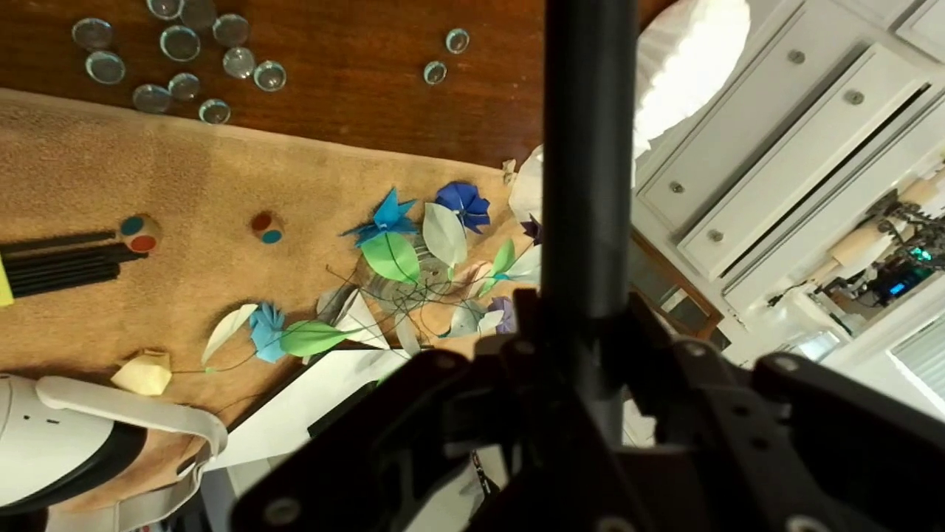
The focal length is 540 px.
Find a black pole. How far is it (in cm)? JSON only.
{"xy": [588, 24], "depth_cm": 12.2}
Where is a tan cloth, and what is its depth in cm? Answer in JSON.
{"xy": [100, 163], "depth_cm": 34.0}
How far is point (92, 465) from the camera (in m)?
0.426
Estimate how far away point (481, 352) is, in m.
0.132
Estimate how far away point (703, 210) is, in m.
1.520
